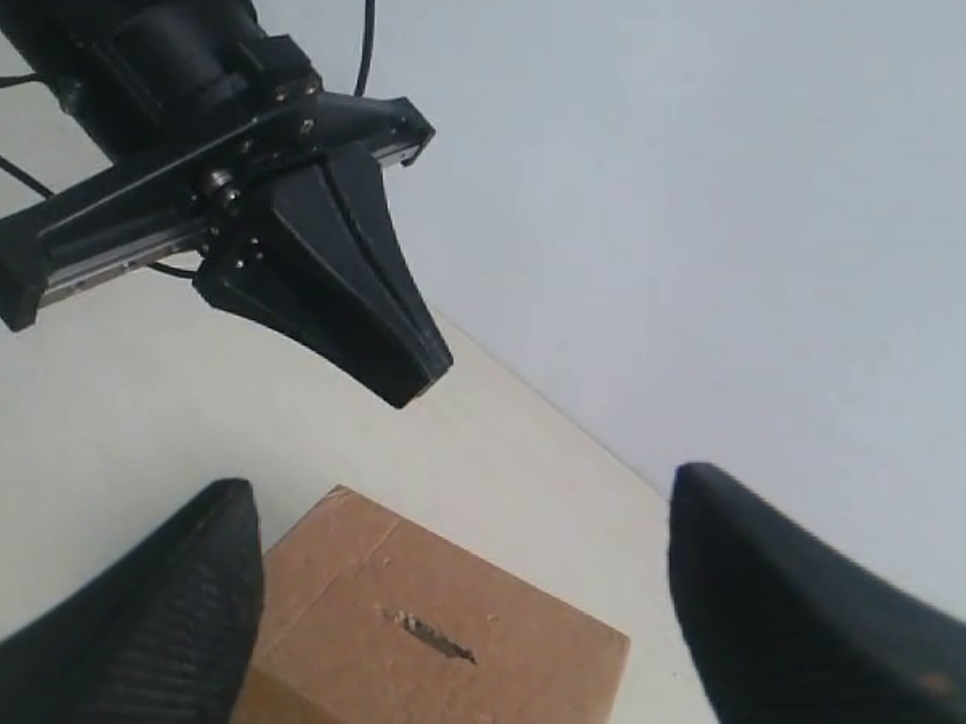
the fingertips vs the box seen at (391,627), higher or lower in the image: higher
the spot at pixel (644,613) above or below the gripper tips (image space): below
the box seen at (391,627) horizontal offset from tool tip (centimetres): left by 3.0
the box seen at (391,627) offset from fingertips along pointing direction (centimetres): 23.1
